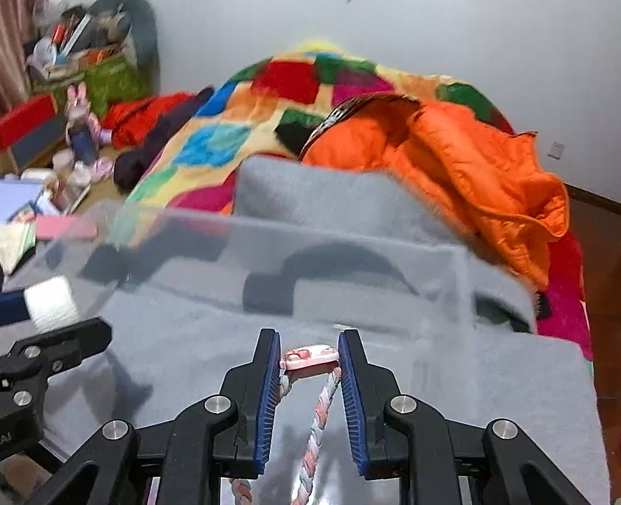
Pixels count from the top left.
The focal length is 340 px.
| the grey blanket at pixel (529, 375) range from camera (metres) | 0.186 |
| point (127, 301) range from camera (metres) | 0.242 |
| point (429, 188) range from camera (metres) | 0.374 |
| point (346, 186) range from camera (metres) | 0.351 |
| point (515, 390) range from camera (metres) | 0.178 |
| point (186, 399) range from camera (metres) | 0.180 |
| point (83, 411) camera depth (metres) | 0.161 |
